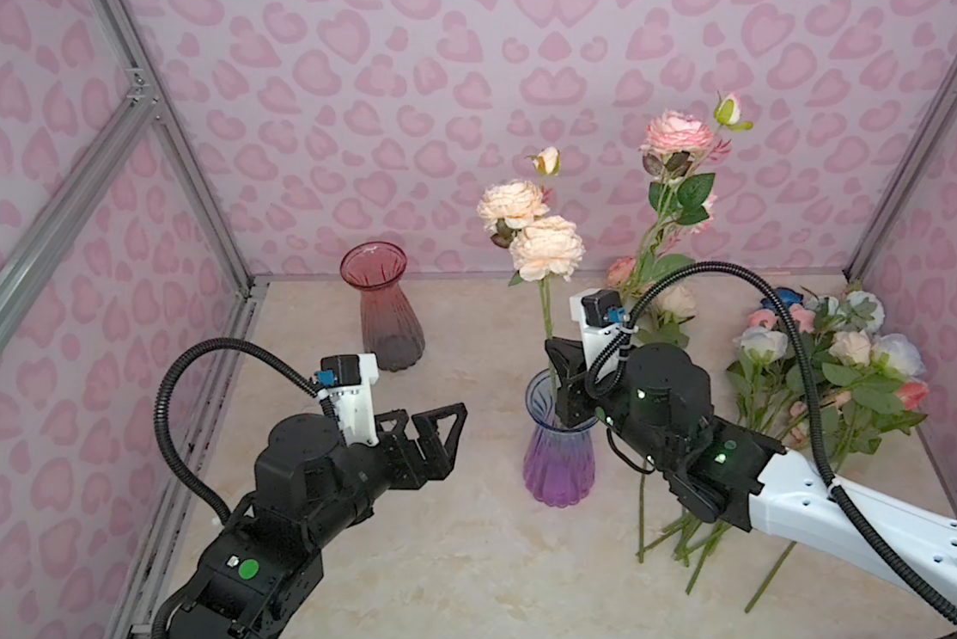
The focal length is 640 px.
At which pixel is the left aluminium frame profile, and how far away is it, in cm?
(131, 114), 89.3 cm
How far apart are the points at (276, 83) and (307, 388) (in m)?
0.587
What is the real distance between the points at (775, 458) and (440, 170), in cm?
74.6
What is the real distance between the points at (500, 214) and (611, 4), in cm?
43.2
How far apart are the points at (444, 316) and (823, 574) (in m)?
0.724
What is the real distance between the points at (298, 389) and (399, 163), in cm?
58.8
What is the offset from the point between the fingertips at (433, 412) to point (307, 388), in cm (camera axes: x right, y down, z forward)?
-10.4, -3.7, -11.1
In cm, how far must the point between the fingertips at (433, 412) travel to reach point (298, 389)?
16.5
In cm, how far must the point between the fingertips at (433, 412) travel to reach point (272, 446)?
22.5
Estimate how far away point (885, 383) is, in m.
0.987
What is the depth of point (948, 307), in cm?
102.3
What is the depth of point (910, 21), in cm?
90.6
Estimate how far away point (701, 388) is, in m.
0.548
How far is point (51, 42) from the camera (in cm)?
78.5
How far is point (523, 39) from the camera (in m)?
0.935
